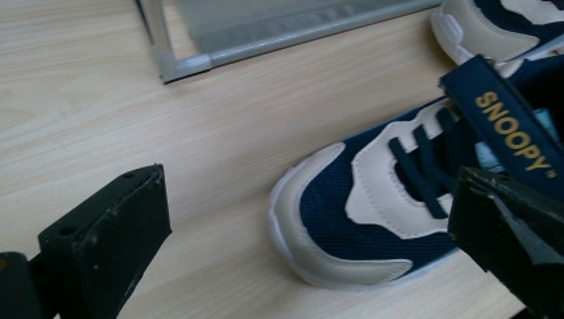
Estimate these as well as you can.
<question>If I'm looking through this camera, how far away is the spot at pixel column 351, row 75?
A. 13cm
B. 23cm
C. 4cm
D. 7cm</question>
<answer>B.</answer>
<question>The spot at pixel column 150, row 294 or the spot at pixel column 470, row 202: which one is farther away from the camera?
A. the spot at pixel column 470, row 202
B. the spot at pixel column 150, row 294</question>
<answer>B.</answer>
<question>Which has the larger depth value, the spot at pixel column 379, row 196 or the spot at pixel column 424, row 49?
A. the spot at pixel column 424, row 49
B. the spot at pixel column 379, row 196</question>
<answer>A.</answer>
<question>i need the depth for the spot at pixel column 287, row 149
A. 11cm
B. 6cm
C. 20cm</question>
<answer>C.</answer>
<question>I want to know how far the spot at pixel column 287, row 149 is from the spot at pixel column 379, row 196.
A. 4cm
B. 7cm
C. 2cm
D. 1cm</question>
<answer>B.</answer>
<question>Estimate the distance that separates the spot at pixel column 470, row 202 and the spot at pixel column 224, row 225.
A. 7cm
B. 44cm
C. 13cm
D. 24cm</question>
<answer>C.</answer>
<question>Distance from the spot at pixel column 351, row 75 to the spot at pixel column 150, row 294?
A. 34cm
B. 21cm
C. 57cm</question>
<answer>B.</answer>
